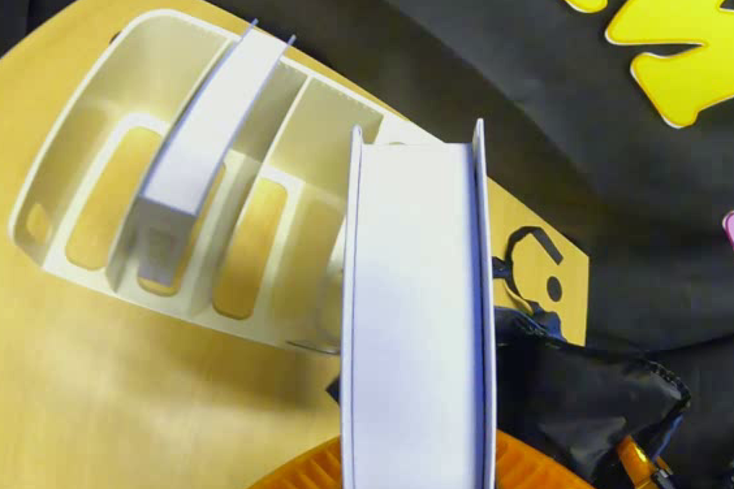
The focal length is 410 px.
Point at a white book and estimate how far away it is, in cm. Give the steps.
Pixel: (417, 336)
Edge pixels: (341, 383), (493, 380)
Span in pixels = sqrt((493 - 341)^2 + (383 - 380)^2) = 152 px
True span: about 4.0 cm
Distance from the camera = focal length * true span / span in pixels = 410 * 4.0 / 152 = 10.8 cm
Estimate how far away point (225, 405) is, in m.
0.36
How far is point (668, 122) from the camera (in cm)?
46.4
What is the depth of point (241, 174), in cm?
40.6
